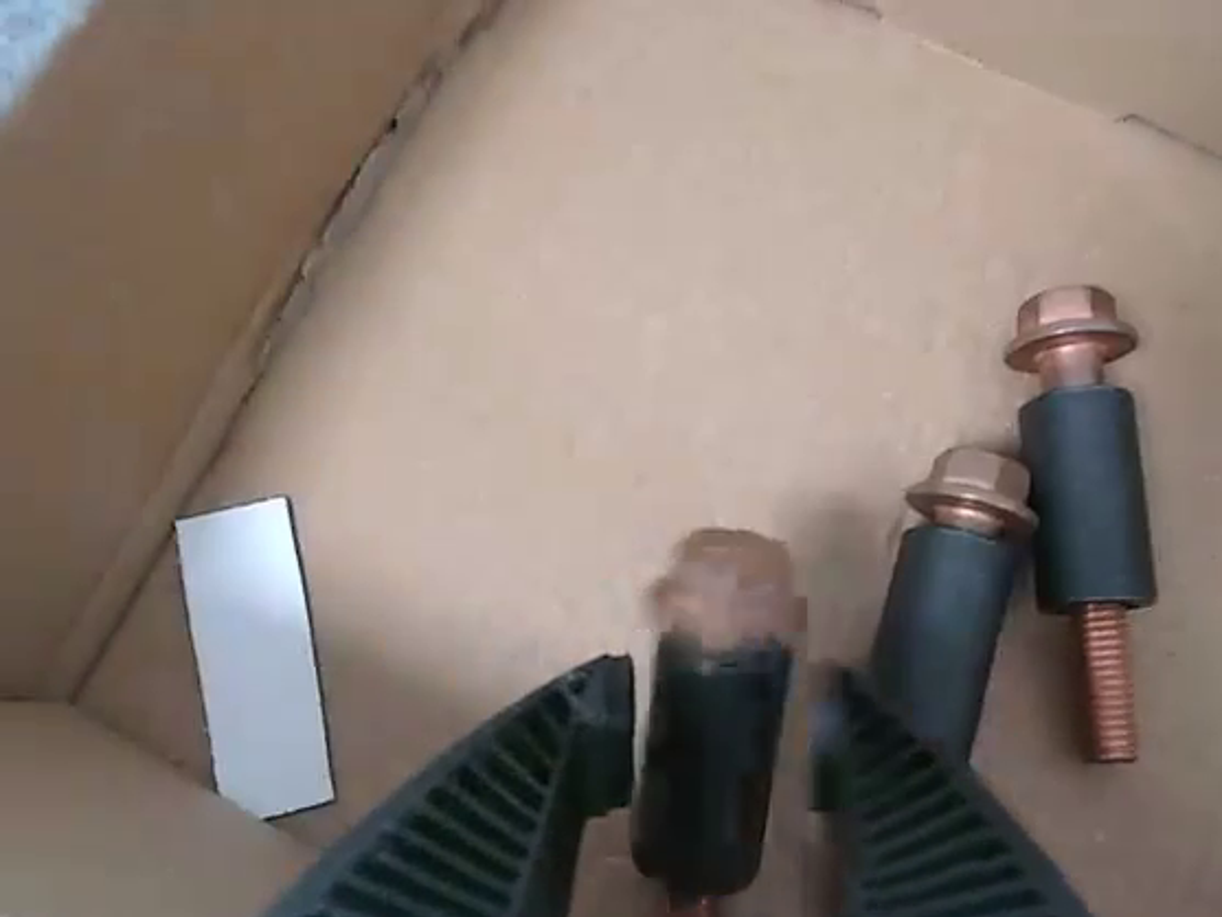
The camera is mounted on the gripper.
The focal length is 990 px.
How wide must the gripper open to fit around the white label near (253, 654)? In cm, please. approximately 1.8 centimetres
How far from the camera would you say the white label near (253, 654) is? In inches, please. approximately 6.2 inches
